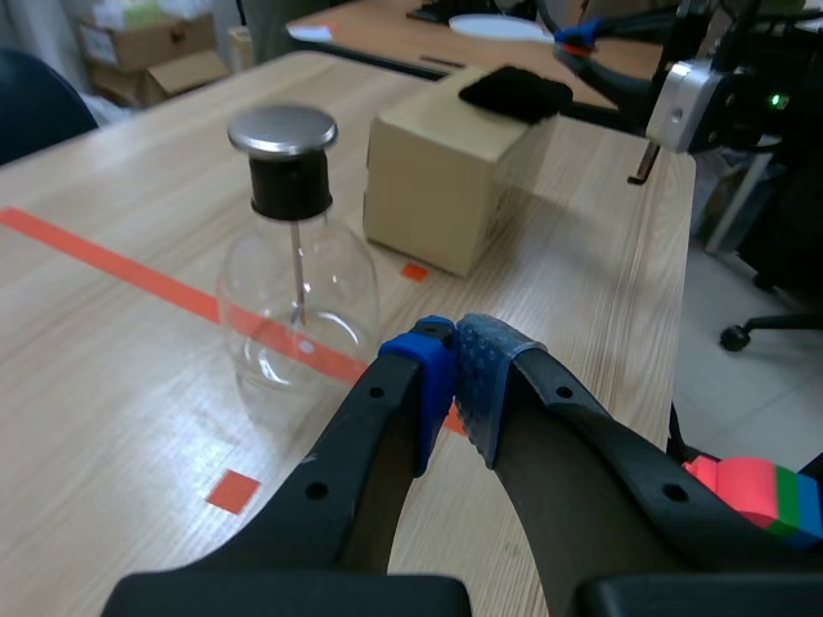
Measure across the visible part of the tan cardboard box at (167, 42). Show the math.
Actual span: about 50.1 cm
Endpoints: (82, 46), (215, 40)
Apparent span = sqrt((215 - 82)^2 + (46 - 40)^2) = 133 px
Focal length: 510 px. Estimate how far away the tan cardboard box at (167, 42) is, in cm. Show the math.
Depth = focal length * actual span / apparent span = 510 * 50.1 / 133 = 192.1 cm
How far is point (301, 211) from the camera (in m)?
0.243
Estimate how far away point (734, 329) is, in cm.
154.0
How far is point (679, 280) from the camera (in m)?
0.440
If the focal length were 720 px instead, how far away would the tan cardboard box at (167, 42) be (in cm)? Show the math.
Depth = focal length * actual span / apparent span = 720 * 50.1 / 133 = 271.2 cm
